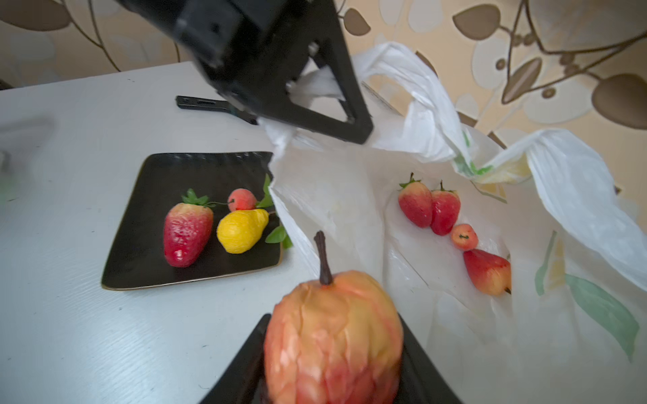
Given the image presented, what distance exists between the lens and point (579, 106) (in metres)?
0.349

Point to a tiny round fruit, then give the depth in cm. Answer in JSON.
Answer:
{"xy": [463, 236], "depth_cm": 35.8}

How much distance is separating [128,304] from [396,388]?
33.0 centimetres

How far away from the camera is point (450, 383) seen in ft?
0.901

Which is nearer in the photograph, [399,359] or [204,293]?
[399,359]

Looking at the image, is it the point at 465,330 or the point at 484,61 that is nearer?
the point at 465,330

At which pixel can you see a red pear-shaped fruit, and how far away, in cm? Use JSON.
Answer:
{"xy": [488, 271], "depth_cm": 32.5}

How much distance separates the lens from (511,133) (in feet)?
1.418

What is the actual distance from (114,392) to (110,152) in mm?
328

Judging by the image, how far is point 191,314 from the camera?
0.271 m

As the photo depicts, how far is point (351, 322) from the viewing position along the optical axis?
7.2 centimetres

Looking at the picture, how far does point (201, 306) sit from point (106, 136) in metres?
0.341

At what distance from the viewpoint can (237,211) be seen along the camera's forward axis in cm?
29.4

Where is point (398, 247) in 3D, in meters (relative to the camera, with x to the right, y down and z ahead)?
(0.109, 0.077, 0.366)

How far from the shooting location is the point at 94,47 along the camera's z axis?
49.5cm

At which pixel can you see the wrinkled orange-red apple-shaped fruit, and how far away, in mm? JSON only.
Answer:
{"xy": [333, 332], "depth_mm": 69}

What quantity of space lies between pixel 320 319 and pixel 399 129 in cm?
13.0

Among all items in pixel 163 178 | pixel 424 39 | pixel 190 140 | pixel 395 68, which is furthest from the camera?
pixel 424 39

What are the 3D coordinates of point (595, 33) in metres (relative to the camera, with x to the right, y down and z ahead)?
(0.365, -0.211, 0.311)

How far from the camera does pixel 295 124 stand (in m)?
0.128
